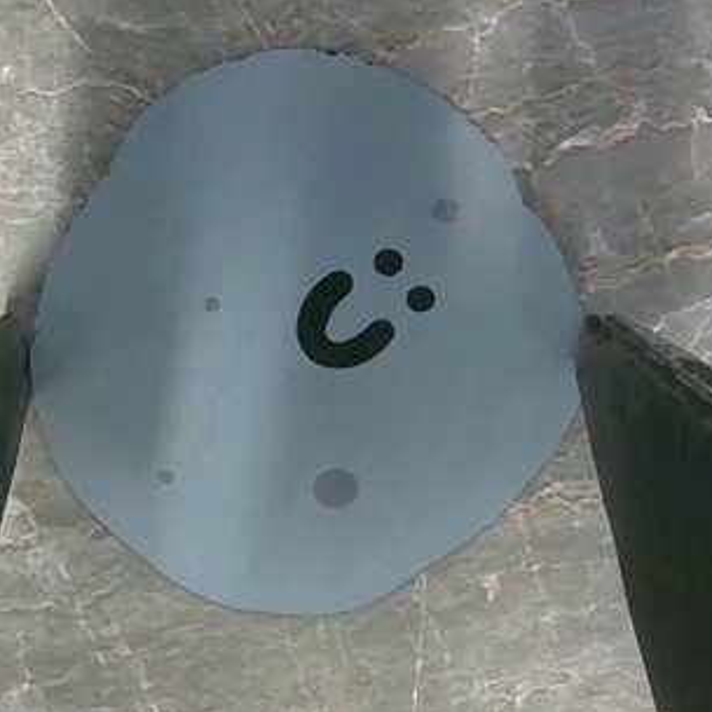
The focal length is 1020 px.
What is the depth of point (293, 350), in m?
0.15
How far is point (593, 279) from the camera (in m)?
0.15
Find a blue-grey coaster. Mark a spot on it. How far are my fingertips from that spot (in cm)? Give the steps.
Where the fingertips would meet: at (300, 335), depth ≈ 15.0 cm
Blue-grey coaster: at (307, 382), depth ≈ 15.5 cm
Forward = object depth - fingertip depth = 15.5 - 15.0 = 0.5 cm
Right of the fingertips ≈ 0.1 cm
Down from the fingertips ≈ 0.8 cm
Distance = √(forward² + right² + down²) = √(0.5² + 0.1² + 0.8²) = 0.9 cm
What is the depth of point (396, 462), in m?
0.16
